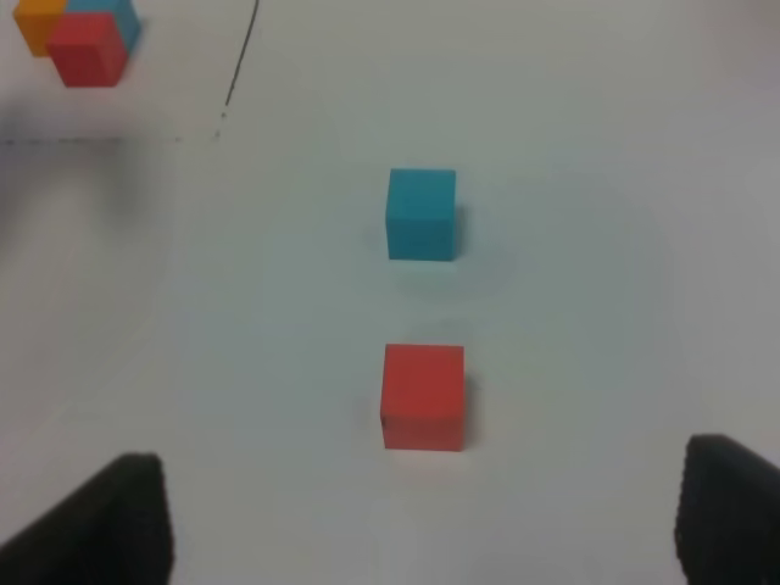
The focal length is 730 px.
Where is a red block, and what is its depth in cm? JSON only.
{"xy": [423, 384], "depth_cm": 35.9}
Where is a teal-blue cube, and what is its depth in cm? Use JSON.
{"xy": [421, 195], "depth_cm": 43.7}
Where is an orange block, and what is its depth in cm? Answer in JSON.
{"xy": [37, 31], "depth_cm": 57.9}
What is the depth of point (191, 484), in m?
0.370
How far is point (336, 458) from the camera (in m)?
0.376
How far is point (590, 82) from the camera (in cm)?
56.5
